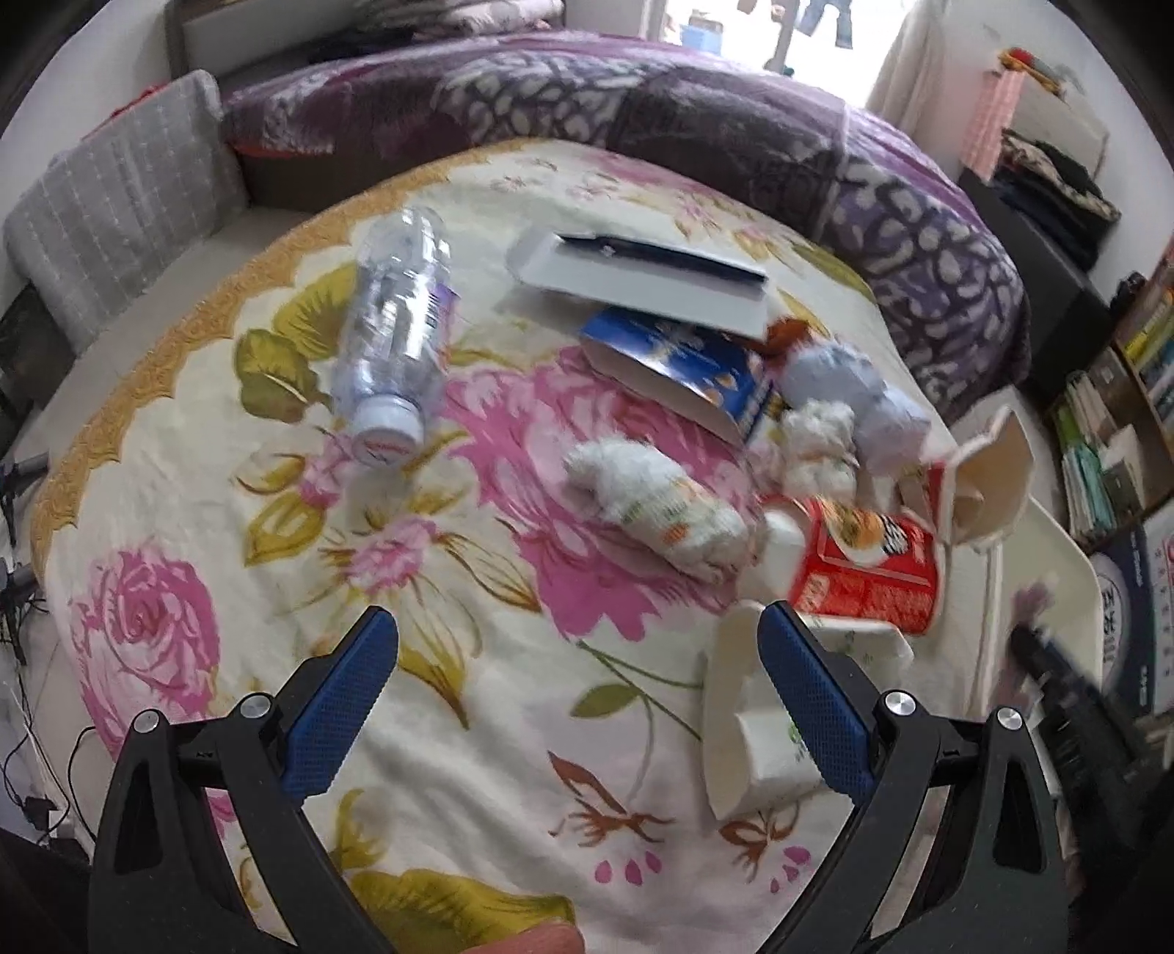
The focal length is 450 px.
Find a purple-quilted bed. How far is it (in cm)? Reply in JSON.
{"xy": [661, 125], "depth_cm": 38.4}
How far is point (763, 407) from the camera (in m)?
0.231
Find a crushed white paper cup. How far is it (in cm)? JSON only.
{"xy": [742, 742], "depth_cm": 12.7}
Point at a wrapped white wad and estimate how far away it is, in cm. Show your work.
Pixel: (654, 496)
Endpoints: (636, 541), (683, 468)
Size in pixels = √((683 − 636)² + (541 − 468)²) = 87 px
Real size ≈ 3.5 cm
Distance = focal length × real size / size in pixels = 450 × 3.5 / 87 = 18.1 cm
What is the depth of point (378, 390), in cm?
17.3
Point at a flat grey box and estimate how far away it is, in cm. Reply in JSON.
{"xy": [639, 276], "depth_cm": 24.0}
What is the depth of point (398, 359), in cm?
18.0
